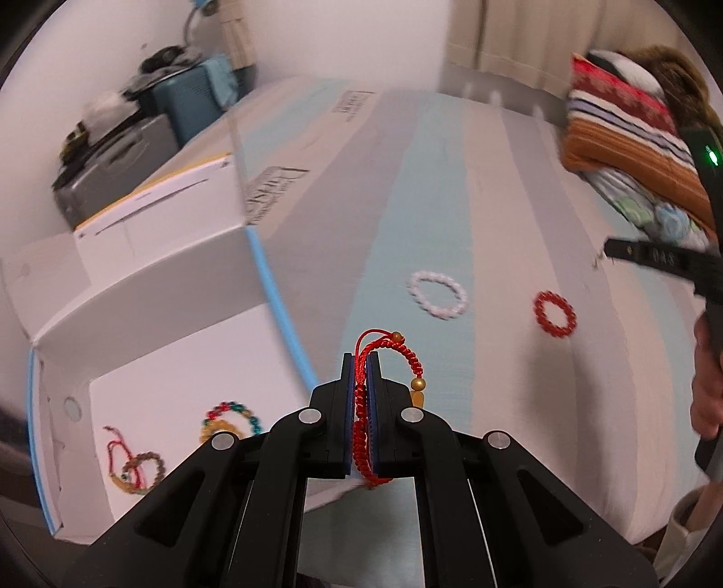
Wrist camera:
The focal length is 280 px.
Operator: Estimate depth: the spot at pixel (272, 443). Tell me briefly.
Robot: The distance between the lens and the spot at pixel (272, 443) is 0.062 metres.
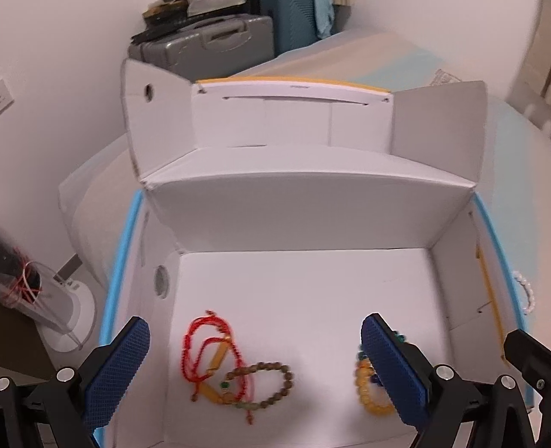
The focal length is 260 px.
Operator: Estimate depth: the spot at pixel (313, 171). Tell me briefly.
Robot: The distance between the lens and the spot at pixel (313, 171) is 0.214 metres.
